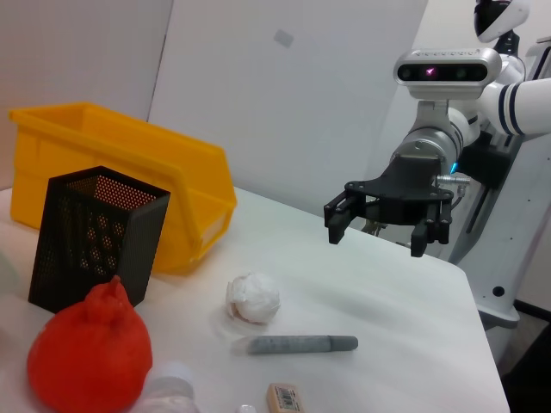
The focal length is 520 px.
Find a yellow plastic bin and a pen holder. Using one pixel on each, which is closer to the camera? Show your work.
Yellow plastic bin: at (67, 138), depth: about 50.7 cm
Pen holder: at (102, 215), depth: about 39.5 cm
Depths: 39.5 < 50.7
Closer: pen holder
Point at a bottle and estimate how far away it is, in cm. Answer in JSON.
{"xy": [167, 393], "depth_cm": 37.8}
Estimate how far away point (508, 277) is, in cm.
205.7
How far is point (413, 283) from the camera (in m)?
0.722
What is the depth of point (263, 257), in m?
0.659
